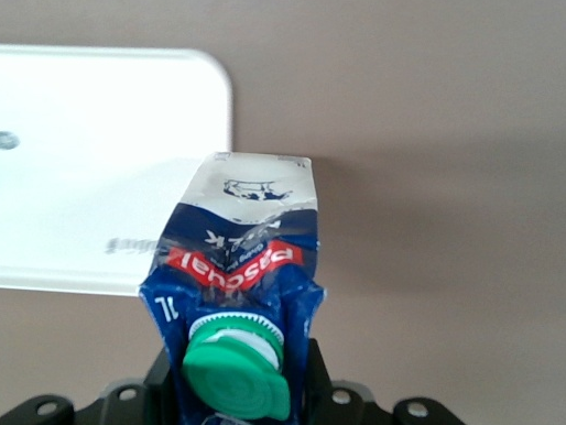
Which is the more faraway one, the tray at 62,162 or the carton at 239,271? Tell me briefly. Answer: The tray.
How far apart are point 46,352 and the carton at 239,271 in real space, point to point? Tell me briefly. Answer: I get 40.0 centimetres.
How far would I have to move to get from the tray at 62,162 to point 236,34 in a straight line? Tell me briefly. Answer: About 18.8 centimetres apart.
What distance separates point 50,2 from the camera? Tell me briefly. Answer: Its depth is about 32.9 centimetres.
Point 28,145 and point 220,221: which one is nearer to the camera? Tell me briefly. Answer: Point 220,221, by the look of it.
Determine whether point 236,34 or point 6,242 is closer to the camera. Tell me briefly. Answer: Should be point 236,34.
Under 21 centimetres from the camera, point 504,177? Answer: No.
